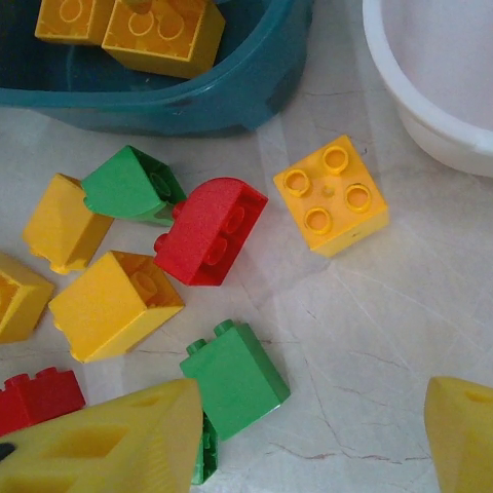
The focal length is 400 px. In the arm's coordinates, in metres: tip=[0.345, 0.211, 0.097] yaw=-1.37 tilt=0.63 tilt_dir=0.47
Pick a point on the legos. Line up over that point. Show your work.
Legos: at (331, 195)
Going straight down, the gripper lands at: (348, 356)
Gap right in the image ≈ 0.000 m
Gap up in the image ≈ 0.060 m
Image right, in the arm's axes = (cos(yaw), sin(yaw)) = (cos(-1.37), sin(-1.37)) = (0.199, -0.980)
Image up, in the arm's axes = (-sin(yaw), cos(yaw)) = (0.980, 0.199)
Move = gap right * image right + gap up * image up = 0.000 * (0.199, -0.980) + 0.060 * (0.980, 0.199) = (0.059, 0.012) m
Target = tip + move = (0.345, 0.211) + (0.059, 0.012) = (0.404, 0.223) m
Distance to move = sqrt(0.059^2 + 0.012^2) = 0.060 m
Lined up before moving (within 0.02 m)? 0.060 >= 0.02, so no
